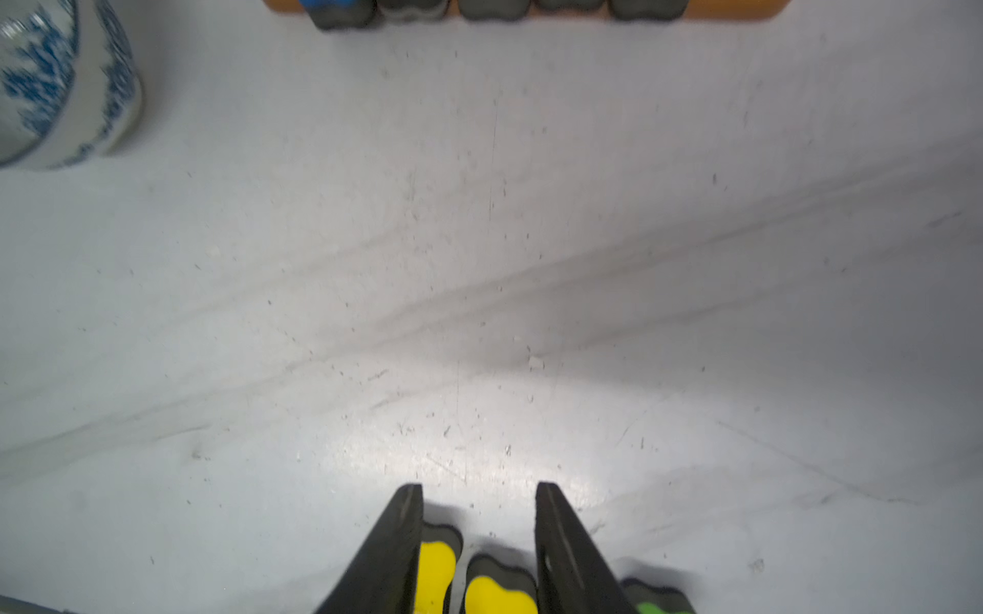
Along the gripper's pointing direction, would the blue-patterned bowl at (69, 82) lie beyond a 6.9 cm advance? True or false?
=> True.
The blue-patterned bowl: left or right of the hand?
=> Left.
My hand camera: how far up or down to the blue-patterned bowl from my aim?
=> Up: 10.5 cm.
